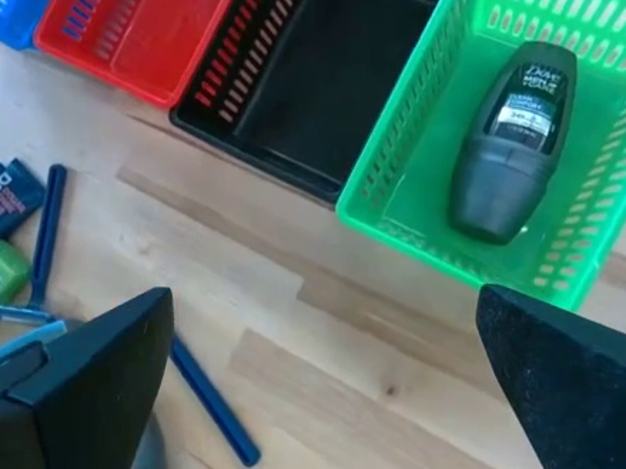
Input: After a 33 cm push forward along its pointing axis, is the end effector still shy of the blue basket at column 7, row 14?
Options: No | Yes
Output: No
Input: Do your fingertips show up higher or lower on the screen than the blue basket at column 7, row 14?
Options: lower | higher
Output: lower
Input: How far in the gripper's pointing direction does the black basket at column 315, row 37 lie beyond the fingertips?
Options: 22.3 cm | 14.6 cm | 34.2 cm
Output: 22.3 cm
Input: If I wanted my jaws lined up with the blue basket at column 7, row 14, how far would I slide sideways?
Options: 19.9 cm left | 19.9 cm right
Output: 19.9 cm left
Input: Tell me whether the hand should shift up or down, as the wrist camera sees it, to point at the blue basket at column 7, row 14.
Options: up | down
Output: up
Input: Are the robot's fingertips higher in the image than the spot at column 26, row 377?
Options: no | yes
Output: yes
